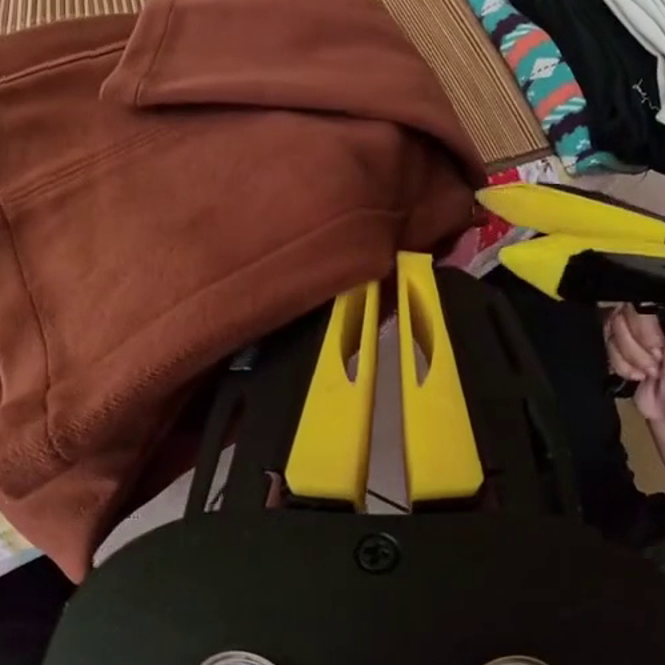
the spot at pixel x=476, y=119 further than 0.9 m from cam nope
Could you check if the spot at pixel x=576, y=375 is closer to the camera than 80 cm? yep
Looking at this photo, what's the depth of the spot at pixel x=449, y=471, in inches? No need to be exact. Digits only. 3
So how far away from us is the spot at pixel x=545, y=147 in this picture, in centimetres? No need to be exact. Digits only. 47
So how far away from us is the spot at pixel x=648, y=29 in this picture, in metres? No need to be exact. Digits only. 0.27
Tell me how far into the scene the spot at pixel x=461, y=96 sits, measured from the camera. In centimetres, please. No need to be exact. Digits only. 39
